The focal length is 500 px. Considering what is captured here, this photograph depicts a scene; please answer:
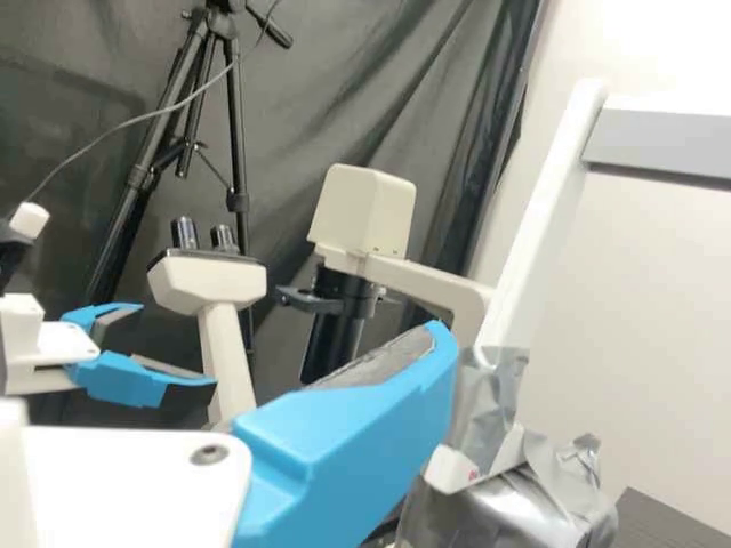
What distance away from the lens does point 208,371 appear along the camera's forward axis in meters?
0.55

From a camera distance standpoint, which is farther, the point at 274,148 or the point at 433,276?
the point at 274,148

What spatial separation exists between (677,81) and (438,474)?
946 mm

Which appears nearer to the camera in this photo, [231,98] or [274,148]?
[231,98]

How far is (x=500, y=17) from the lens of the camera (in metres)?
1.13

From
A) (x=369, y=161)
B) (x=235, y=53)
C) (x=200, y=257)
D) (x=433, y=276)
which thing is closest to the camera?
(x=433, y=276)

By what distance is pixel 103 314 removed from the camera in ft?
1.64

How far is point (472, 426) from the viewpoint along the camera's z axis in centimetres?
30.5

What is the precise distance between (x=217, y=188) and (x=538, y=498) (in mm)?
789

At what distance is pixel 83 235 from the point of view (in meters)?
0.83

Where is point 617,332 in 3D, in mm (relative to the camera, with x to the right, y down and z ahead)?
(461, 110, 936)

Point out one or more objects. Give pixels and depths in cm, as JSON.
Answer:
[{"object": "microscope", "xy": [366, 211], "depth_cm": 39.4}]

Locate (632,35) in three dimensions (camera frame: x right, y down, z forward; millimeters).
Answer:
(515, -468, 990)

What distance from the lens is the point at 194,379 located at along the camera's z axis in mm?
447

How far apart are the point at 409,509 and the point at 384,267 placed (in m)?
0.17

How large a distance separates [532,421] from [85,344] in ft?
2.86

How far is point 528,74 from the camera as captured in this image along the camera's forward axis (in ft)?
3.72

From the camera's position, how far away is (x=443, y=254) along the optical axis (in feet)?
4.00
